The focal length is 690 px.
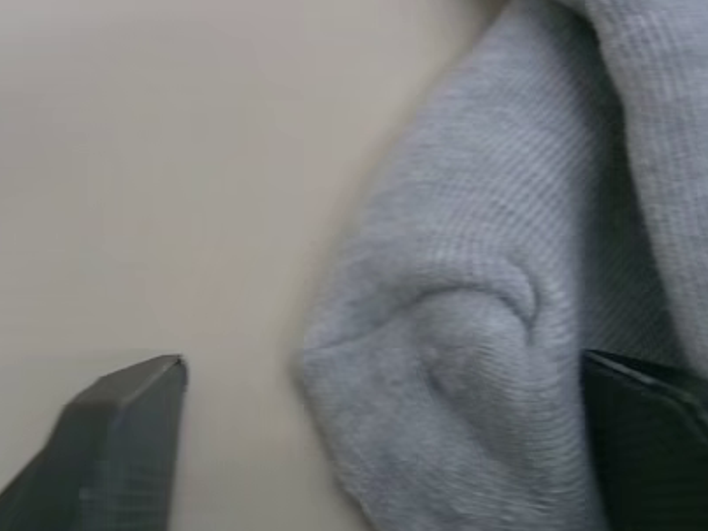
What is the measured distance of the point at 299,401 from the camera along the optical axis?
9.9cm

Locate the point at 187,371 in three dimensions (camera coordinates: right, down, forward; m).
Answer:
(-0.024, 0.015, 0.096)

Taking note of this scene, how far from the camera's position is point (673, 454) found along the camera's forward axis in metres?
0.072

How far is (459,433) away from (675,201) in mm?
39

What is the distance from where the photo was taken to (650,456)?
0.247 feet

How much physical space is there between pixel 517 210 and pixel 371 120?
34mm

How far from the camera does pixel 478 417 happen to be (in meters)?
0.087

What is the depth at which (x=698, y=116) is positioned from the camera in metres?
0.090

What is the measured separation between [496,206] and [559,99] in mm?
22

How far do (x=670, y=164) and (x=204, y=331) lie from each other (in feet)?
0.217

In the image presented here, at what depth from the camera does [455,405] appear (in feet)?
0.290

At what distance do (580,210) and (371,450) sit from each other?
44 mm

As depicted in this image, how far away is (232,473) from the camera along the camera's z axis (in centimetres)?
9.4

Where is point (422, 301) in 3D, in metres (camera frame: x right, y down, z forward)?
(0.009, 0.005, 0.090)

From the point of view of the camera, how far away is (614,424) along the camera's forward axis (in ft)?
0.266

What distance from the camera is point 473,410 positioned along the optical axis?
0.087 metres

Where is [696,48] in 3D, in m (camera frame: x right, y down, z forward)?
(0.044, -0.028, 0.095)

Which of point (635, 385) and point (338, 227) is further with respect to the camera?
point (338, 227)
